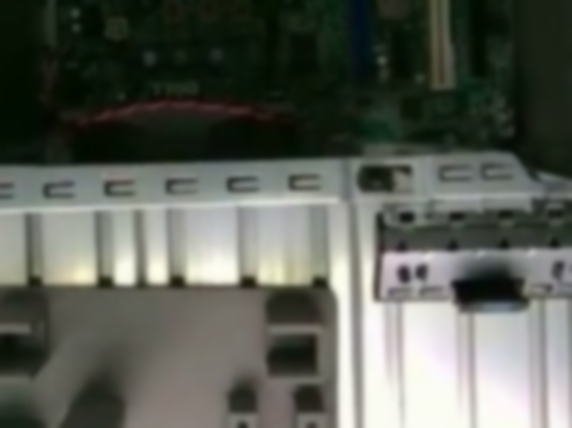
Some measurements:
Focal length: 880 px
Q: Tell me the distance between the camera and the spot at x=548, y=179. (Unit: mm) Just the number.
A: 331
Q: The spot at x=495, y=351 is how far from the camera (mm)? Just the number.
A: 508
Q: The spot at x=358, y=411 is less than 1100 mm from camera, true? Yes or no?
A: Yes
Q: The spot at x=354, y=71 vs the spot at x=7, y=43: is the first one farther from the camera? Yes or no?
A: Yes
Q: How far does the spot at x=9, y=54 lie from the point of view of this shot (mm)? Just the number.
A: 394
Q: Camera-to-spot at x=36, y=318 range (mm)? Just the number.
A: 460
